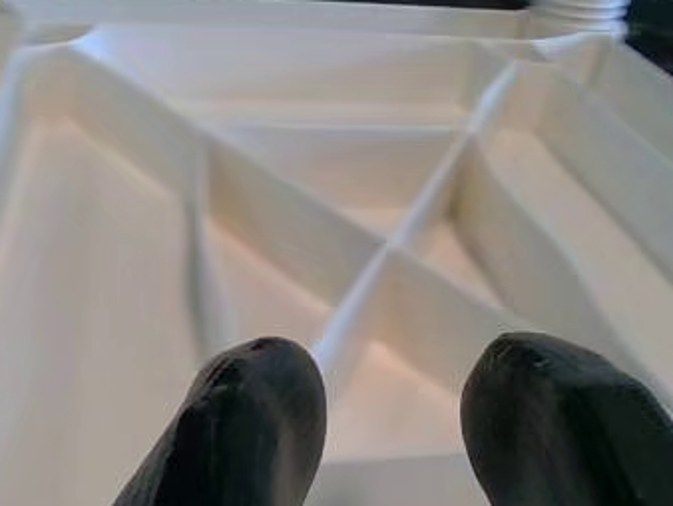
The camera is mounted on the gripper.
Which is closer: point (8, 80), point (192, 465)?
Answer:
point (192, 465)
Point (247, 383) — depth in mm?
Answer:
81
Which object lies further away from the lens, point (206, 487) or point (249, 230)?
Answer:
point (249, 230)
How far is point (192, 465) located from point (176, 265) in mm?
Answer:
147
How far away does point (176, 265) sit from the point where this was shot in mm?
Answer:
211
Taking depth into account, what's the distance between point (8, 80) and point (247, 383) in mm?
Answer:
221
